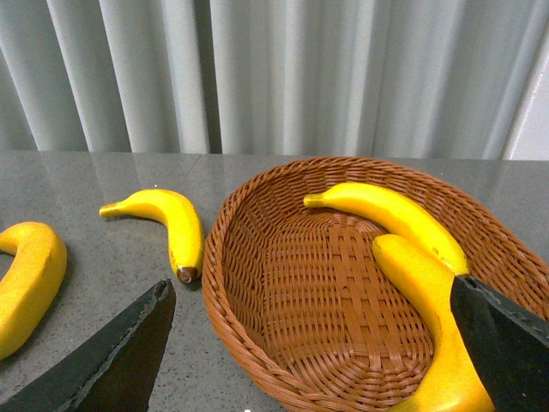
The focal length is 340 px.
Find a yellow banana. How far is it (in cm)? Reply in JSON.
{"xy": [388, 208], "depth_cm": 37.3}
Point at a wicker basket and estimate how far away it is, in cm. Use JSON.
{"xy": [324, 335], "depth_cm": 26.4}
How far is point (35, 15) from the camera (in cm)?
56.4
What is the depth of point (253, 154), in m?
0.685
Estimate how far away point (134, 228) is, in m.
0.416
